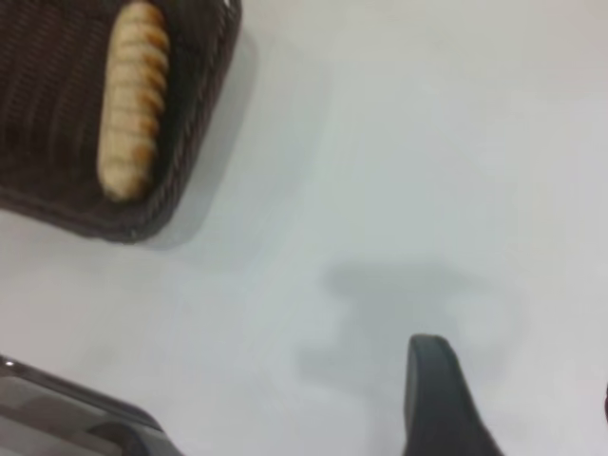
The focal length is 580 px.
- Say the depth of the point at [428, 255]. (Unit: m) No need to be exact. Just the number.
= 0.47
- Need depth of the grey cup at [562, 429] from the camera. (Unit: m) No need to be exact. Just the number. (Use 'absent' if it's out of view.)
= absent
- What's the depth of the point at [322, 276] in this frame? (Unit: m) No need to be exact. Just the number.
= 0.47
